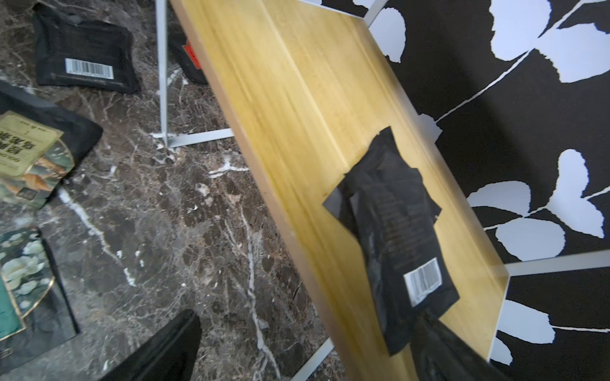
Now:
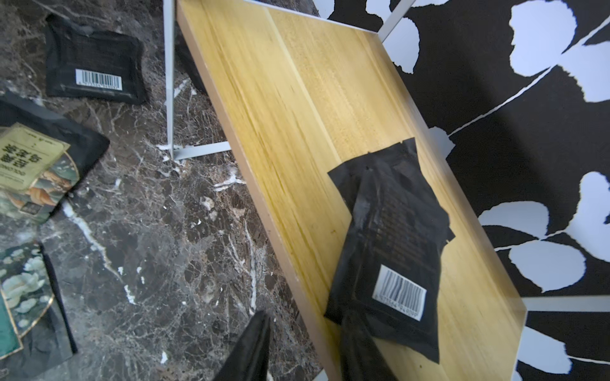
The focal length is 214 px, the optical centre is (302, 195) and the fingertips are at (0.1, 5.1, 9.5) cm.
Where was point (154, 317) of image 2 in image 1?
[155, 298]
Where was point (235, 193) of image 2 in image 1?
[230, 179]
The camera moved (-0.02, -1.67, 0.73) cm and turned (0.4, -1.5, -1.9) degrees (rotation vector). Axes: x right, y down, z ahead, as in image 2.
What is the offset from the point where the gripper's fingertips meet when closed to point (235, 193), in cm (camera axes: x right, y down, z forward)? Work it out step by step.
Same point in image 1: (230, 179)
Lens distortion: small, but non-square pixels can throw off triangulation
Depth ≈ 26.5 cm
Right of the camera = (x − centre x) × depth / focal length = (235 − 302) × 26.5 / 214 = -8.3 cm
Down from the camera = (y − centre y) × depth / focal length = (193 − 195) × 26.5 / 214 = -0.2 cm
Offset = (right, down, depth) − fingertips = (-8.3, -0.2, 26.5) − (0.1, 5.1, 9.5) = (-8.4, -5.3, 17.0) cm
Would closing now pinch that exact spot? no
